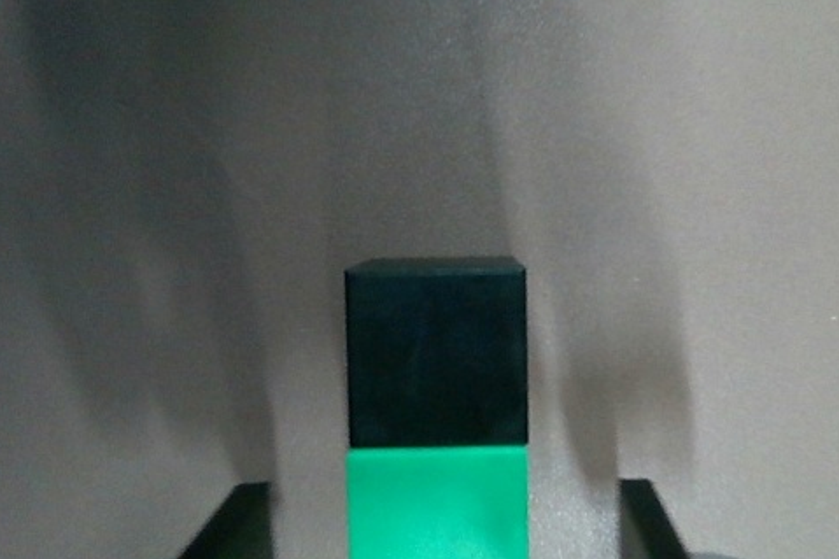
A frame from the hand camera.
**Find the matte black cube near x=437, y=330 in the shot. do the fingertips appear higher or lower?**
Lower.

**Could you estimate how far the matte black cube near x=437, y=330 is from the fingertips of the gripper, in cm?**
About 6.2 cm.

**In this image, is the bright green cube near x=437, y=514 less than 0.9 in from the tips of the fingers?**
No.

